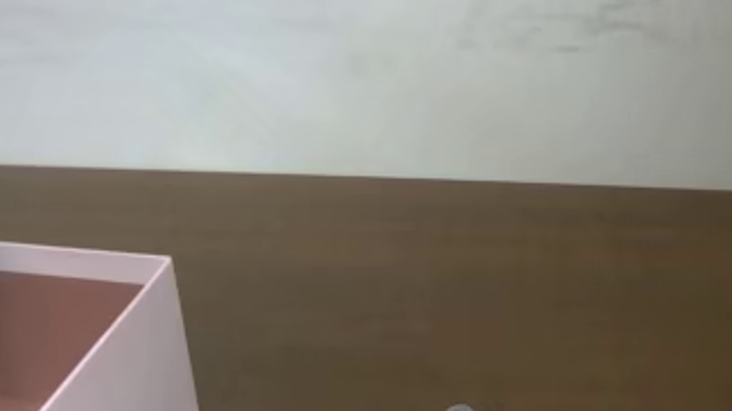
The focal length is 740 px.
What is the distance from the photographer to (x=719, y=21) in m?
0.550

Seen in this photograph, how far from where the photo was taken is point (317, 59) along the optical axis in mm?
600

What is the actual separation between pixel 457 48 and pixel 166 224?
261 millimetres

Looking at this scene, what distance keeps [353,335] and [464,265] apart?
0.361 feet

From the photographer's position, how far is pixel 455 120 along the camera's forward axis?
61.0 centimetres

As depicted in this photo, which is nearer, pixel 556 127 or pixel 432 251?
pixel 432 251

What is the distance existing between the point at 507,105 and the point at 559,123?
46mm

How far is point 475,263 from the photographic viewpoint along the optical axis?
0.499m

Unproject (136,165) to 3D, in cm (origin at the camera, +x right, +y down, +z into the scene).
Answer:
(-19.8, -3.3, 66.1)

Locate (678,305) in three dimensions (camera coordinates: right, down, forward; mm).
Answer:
(198, 63, 445)

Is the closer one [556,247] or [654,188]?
[556,247]

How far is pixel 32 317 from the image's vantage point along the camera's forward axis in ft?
1.136

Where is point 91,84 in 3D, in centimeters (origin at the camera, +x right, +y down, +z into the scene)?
(-22.4, -9.8, 63.2)

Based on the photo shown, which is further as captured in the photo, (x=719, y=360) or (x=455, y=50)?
(x=455, y=50)

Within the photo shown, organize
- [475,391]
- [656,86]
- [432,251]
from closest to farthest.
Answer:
[475,391] → [432,251] → [656,86]

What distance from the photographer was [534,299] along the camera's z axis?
1.491 feet

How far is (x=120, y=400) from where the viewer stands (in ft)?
0.904

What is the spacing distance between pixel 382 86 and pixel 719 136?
28.1 cm

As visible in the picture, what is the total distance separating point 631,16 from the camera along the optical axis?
0.557 metres

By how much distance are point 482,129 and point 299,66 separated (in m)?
0.157

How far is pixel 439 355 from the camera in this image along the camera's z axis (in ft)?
1.325

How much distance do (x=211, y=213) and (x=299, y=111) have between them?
0.114 metres

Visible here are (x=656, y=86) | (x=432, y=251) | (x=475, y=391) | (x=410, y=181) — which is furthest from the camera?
(x=410, y=181)
